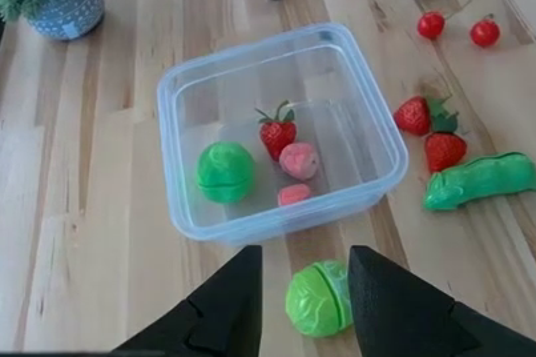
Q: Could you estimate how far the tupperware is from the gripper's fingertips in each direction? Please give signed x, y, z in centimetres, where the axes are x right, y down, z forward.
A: (-2.3, -14.4, 26.9)
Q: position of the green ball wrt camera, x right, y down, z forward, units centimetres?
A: (-4.0, -1.8, 34.8)
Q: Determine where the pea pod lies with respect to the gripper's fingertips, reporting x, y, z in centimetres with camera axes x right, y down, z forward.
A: (14.6, -3.0, 21.3)
